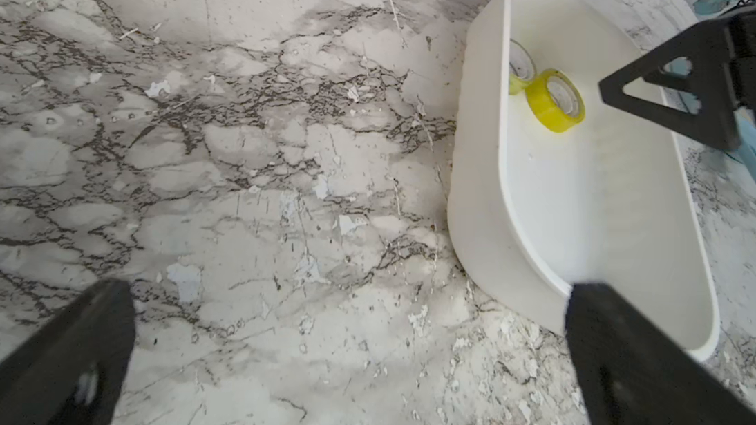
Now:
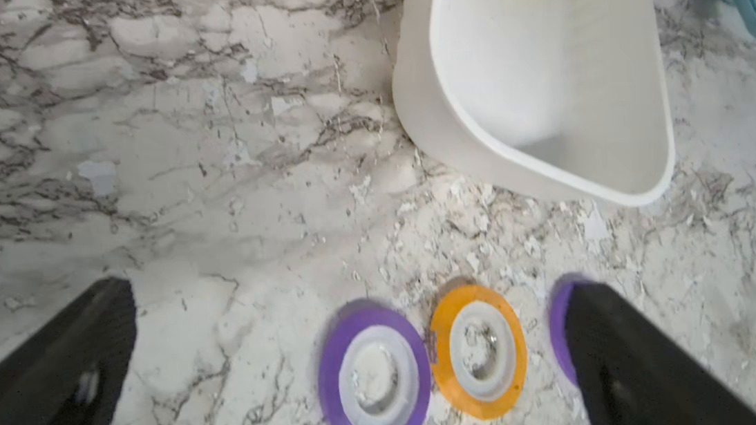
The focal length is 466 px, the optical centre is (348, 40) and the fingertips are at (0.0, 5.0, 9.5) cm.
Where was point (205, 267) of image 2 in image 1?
[276, 390]
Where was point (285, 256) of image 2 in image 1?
[349, 386]
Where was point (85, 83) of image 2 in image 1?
[179, 185]
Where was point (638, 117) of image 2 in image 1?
[677, 263]
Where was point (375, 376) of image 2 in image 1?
out of view
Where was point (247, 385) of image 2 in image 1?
out of view
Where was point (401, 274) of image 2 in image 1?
[457, 418]
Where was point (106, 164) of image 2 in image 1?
[192, 269]
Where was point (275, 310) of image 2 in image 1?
out of view
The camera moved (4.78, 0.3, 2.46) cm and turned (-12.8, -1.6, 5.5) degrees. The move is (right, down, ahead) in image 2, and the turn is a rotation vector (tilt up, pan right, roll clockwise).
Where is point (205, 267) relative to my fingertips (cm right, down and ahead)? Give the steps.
In image 1: (276, 390)
Lens distortion: small
With the camera's turn undone = (276, 390) rotated by (12.8, 1.6, -5.5) degrees = (322, 252)
Shift in x = 322 − 205 = 117 px
Pixels from centre = 322 − 348 = -26 px
Depth = (focal length × move right − pixels from centre × move ahead) ÷ shift = (466 × 4.78 − (-26) × 2.46) ÷ 117 = (2227.48 − (-63.96)) ÷ 117 = 2291.44 ÷ 117 = 19.6 cm
Right of the camera ≈ -6.0 cm
Down from the camera ≈ 8.9 cm
From the fingertips = (right, down, depth) − fingertips = (-6.0, 8.9, 19.6) − (0.0, 5.0, 9.5) = (-6.0, 3.9, 10.1) cm
Between the fingers? no
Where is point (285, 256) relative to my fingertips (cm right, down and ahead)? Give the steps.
In image 1: (349, 386)
Lens distortion: small
With the camera's turn undone = (349, 386) rotated by (12.8, 1.6, -5.5) degrees = (386, 244)
Shift in x = 386 − 285 = 101 px
Pixels from centre = 386 − 348 = 38 px
Depth = (focal length × move right − pixels from centre × move ahead) ÷ shift = (466 × 4.78 − 38 × 2.46) ÷ 101 = (2227.48 − 93.48) ÷ 101 = 2134 ÷ 101 = 21.1 cm
Right of the camera ≈ -2.9 cm
Down from the camera ≈ 9.2 cm
From the fingertips = (right, down, depth) − fingertips = (-2.9, 9.2, 21.1) − (0.0, 5.0, 9.5) = (-2.9, 4.2, 11.6) cm
Between the fingers? no
